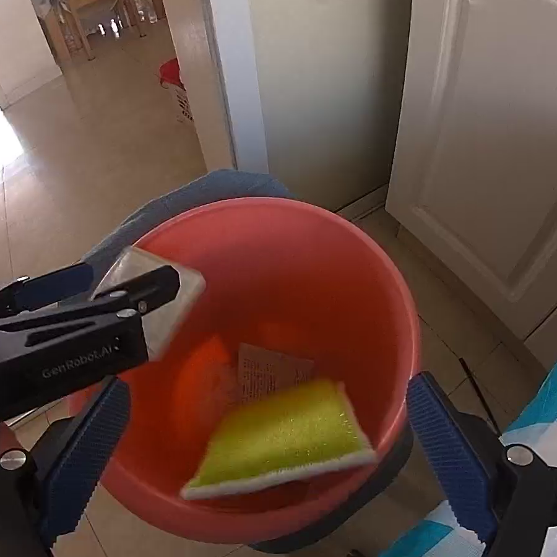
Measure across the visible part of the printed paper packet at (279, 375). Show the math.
Actual size ≈ 8.1 cm
Opposite edges: (236, 372), (313, 378)
Size in the image = √((313 - 236)² + (378 - 372)²) = 77 px
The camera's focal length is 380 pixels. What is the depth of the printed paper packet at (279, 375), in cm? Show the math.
Depth = focal length × actual size / size in the image = 380 × 8.1 / 77 = 40.0 cm
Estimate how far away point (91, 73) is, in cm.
170.8
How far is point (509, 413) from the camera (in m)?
0.60
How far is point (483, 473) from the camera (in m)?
0.07
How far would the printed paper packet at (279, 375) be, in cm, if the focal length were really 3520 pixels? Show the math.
Depth = focal length × actual size / size in the image = 3520 × 8.1 / 77 = 370.3 cm
